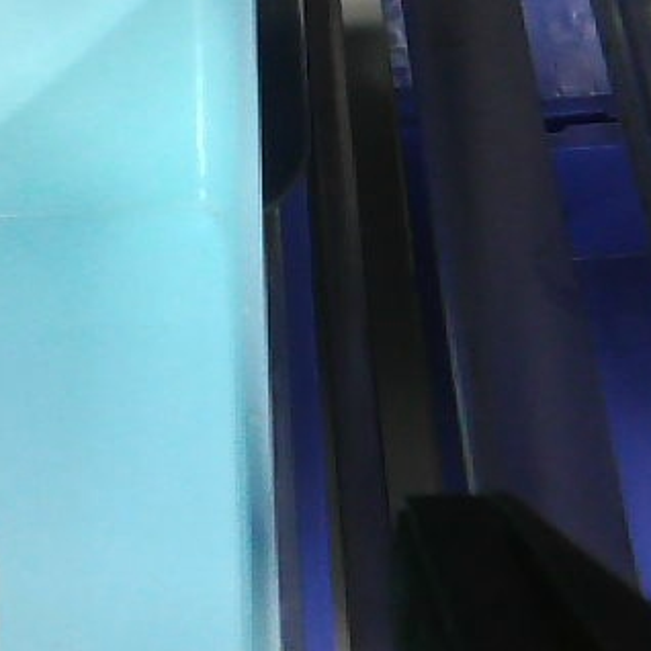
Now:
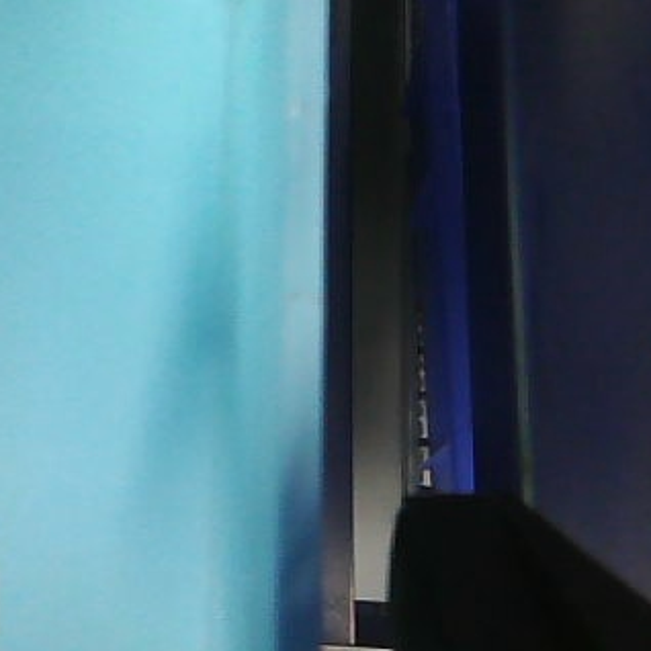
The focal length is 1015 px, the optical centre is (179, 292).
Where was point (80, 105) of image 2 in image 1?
[114, 306]
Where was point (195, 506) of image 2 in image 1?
[223, 618]
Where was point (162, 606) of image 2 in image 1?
out of view
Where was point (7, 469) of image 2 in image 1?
[71, 591]
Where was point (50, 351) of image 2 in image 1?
[100, 495]
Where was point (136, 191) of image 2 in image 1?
[160, 368]
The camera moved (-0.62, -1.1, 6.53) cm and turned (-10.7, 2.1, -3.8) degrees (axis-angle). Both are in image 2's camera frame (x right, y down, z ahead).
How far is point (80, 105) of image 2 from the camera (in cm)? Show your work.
In image 1: (114, 306)
Lens distortion: small
Without the rotation = (114, 306) rotated by (10.7, -2.1, 3.8) degrees = (81, 109)
Disparity in y = 109 - 105 = 4 px, too small to triangulate
Depth by eye ≈ 21.5 cm
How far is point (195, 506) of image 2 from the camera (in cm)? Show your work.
In image 1: (223, 618)
Lens distortion: small
Without the rotation = (223, 618) rotated by (10.7, -2.1, 3.8) degrees = (170, 419)
Disparity in y = 419 - 506 = -87 px
Pixels from centre = 419 - 292 = 127 px
Depth = (focal length * move down - pixels from centre * move ahead) / disparity = (1015 * (-1.1) - 127 * 6.53) / (-87) = (-1116.5 - 829.31) / (-87) = -1945.81 / (-87) = 22.4 cm
